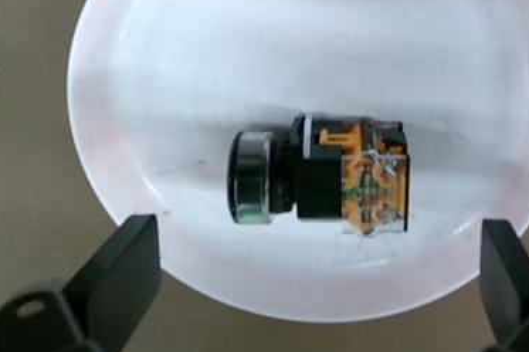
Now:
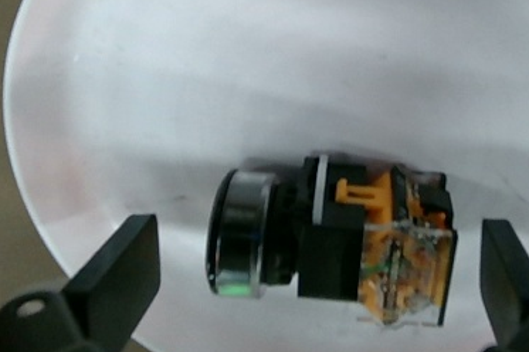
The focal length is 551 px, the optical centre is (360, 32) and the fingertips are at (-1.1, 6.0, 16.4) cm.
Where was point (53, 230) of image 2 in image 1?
[106, 191]
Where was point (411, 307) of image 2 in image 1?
[383, 218]
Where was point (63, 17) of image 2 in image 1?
[106, 27]
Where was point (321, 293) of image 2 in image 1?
[314, 214]
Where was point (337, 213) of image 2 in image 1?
[321, 151]
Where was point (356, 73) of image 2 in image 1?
[327, 49]
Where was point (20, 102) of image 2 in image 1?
[79, 94]
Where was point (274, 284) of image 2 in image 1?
[279, 212]
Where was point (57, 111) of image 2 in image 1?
[104, 99]
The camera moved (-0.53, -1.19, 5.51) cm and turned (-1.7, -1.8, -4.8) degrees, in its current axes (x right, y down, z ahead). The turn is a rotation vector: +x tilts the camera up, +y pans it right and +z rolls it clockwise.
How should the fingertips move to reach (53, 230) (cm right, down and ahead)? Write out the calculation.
Match in image 1: (106, 191)
Lens distortion: small
Corrected for the turn = (106, 191) rotated by (1.7, 1.8, 4.8) degrees = (117, 151)
Disparity in y = 151 - 230 = -79 px
Pixels from centre = 151 - 32 = 119 px
Depth = (focal length × move down - pixels from centre × move ahead) / disparity = (551 × (-1.19) - 119 × 5.51) / (-79) = (-655.69 - 655.69) / (-79) = -1311.38 / (-79) = 16.6 cm
Right of the camera ≈ -9.4 cm
Down from the camera ≈ 6.1 cm
From the fingertips = (right, down, depth) - fingertips = (-9.4, 6.1, 16.6) - (-1.1, 6.0, 16.4) = (-8.3, 0.1, 0.2) cm
Between the fingers? no
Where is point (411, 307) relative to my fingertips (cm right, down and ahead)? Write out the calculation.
Match in image 1: (383, 218)
Lens distortion: small
Corrected for the turn = (383, 218) rotated by (1.7, 1.8, 4.8) degrees = (385, 202)
Disparity in y = 202 - 307 = -105 px
Pixels from centre = 202 - 32 = 170 px
Depth = (focal length × move down - pixels from centre × move ahead) / disparity = (551 × (-1.19) - 170 × 5.51) / (-105) = (-655.69 - 936.7) / (-105) = -1592.39 / (-105) = 15.2 cm
Right of the camera = (x - centre x) × depth / focal length = (411 - 360) × 15.2 / 551 = 1.4 cm
Down from the camera = (y - centre y) × depth / focal length = (307 - 32) × 15.2 / 551 = 7.6 cm
From the fingertips = (right, down, depth) - fingertips = (1.4, 7.6, 15.2) - (-1.1, 6.0, 16.4) = (2.5, 1.6, -1.2) cm
Between the fingers? maybe
